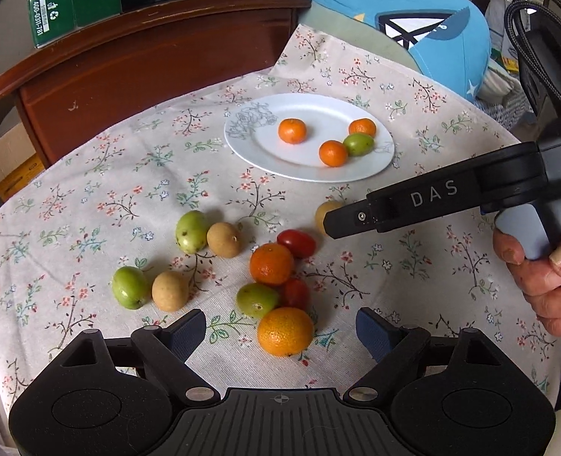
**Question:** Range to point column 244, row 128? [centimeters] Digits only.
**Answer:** 32.3

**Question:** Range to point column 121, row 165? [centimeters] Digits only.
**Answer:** 29.0

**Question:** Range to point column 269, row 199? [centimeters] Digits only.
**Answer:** 26.4

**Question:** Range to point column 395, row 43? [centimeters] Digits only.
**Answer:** 30.8

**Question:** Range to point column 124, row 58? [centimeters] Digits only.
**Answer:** 27.3

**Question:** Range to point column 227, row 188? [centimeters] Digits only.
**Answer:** 27.2

